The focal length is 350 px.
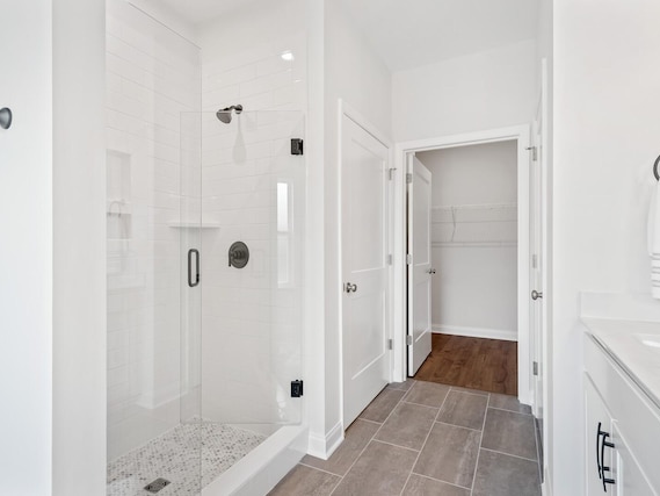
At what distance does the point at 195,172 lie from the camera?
85.3 inches

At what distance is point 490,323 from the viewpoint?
443 centimetres

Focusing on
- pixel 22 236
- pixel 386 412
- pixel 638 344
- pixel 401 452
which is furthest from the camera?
pixel 386 412

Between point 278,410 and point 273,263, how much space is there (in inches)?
35.2

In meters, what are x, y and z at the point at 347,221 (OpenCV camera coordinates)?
(0.12, -0.18, 2.29)

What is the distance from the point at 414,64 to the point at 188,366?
9.61ft

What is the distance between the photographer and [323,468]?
1888 millimetres

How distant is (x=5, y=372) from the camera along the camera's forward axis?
81 centimetres

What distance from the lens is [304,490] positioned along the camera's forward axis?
1707 millimetres

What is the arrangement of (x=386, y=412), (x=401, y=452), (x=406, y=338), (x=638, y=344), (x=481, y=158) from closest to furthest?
(x=638, y=344)
(x=401, y=452)
(x=386, y=412)
(x=406, y=338)
(x=481, y=158)

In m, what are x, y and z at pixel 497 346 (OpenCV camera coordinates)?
(1.97, 1.16, 4.06)

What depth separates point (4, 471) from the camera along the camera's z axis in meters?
0.81

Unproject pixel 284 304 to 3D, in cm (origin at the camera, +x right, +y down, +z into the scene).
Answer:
(-28, 35, 213)

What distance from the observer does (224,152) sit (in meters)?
2.22

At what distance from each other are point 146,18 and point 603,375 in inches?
109

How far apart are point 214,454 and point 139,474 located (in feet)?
1.26

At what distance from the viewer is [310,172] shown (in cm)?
207

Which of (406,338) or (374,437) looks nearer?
(374,437)

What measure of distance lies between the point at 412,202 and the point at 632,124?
6.22ft

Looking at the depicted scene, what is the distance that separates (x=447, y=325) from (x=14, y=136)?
469 cm

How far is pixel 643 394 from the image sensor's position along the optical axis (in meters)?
0.70

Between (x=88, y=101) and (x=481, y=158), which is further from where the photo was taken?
(x=481, y=158)

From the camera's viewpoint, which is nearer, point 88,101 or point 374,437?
point 88,101
